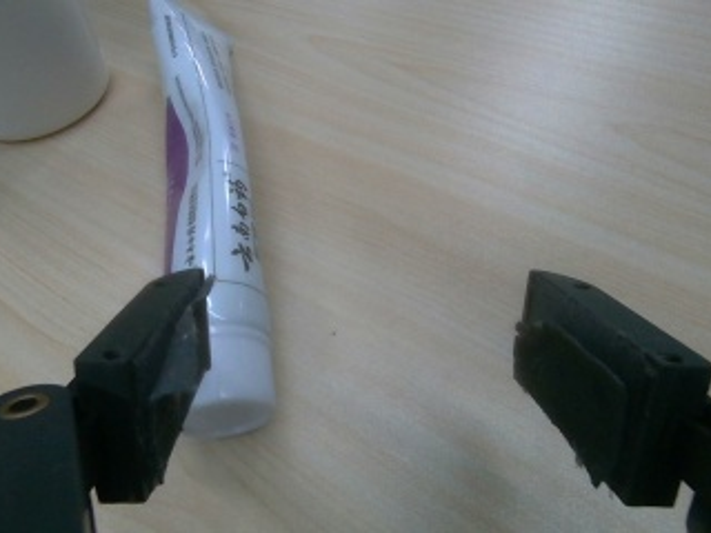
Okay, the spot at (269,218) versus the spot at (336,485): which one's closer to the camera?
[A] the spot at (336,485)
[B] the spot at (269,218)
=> [A] the spot at (336,485)
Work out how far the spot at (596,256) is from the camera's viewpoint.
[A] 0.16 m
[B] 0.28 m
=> [A] 0.16 m
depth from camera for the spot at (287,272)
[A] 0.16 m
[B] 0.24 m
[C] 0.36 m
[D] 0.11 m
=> [A] 0.16 m
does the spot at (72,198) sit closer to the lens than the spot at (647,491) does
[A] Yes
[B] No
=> [B] No
